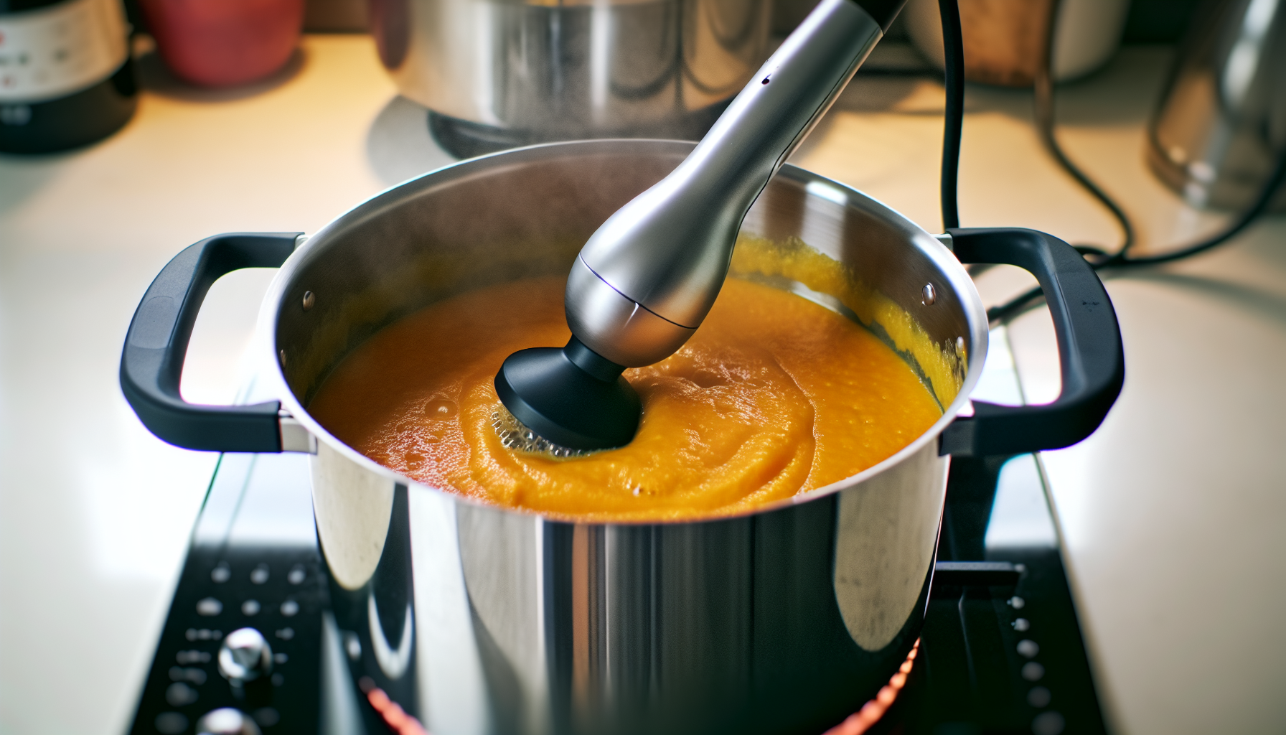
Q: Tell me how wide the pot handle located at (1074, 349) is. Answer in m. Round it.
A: 0.06 metres
